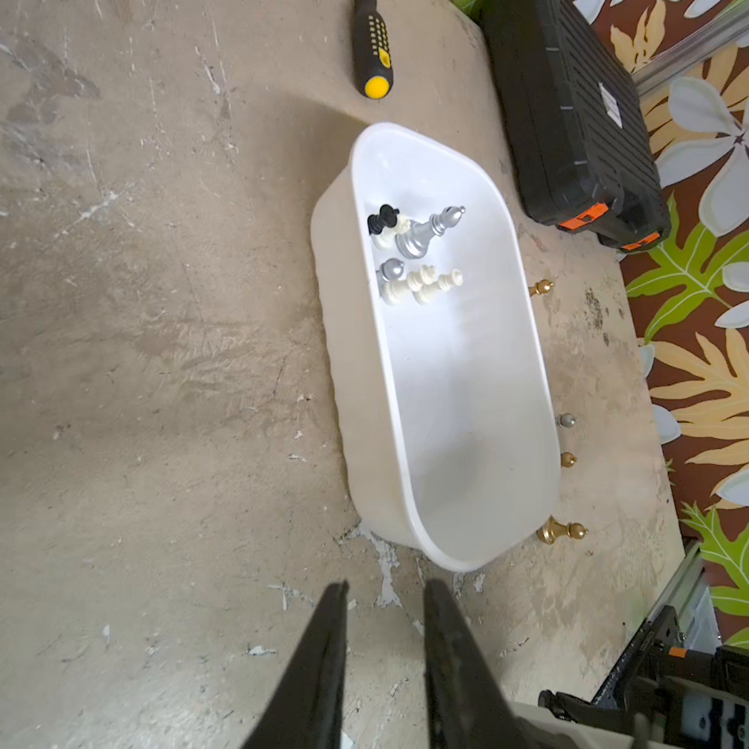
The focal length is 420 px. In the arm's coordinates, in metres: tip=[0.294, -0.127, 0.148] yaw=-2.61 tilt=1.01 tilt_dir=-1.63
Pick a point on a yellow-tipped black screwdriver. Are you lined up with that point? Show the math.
Yellow-tipped black screwdriver: at (372, 50)
Where the gripper would land if lowered straight down: (191, 559)
Error right in the image: about 0.074 m
Error up in the image: about 0.331 m
Image right, in the arm's axes = (cos(yaw), sin(yaw)) = (cos(-2.61), sin(-2.61)) = (-0.862, -0.507)
Image up, in the arm's axes = (-sin(yaw), cos(yaw)) = (0.507, -0.862)
Move = error right * image right + error up * image up = 0.074 * (-0.862, -0.507) + 0.331 * (0.507, -0.862) = (0.104, -0.323) m
New position = tip + move = (0.294, -0.127) + (0.104, -0.323) = (0.398, -0.450) m
Length of the move = sqrt(0.104^2 + (-0.323)^2) = 0.339 m
Lined up (within 0.02 m)? 0.339 >= 0.02, so no
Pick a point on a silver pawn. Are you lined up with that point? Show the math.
Silver pawn: at (414, 240)
Where the gripper would land if lowered straight down: (191, 559)
Error right in the image: about 0.127 m
Error up in the image: about 0.204 m
Image right, in the arm's axes = (cos(yaw), sin(yaw)) = (cos(-2.61), sin(-2.61)) = (-0.862, -0.507)
Image up, in the arm's axes = (-sin(yaw), cos(yaw)) = (0.507, -0.862)
Move = error right * image right + error up * image up = 0.127 * (-0.862, -0.507) + 0.204 * (0.507, -0.862) = (-0.006, -0.240) m
New position = tip + move = (0.294, -0.127) + (-0.006, -0.240) = (0.288, -0.367) m
Length of the move = sqrt((-0.006)^2 + (-0.240)^2) = 0.240 m
Lined up (within 0.02 m)? 0.240 >= 0.02, so no
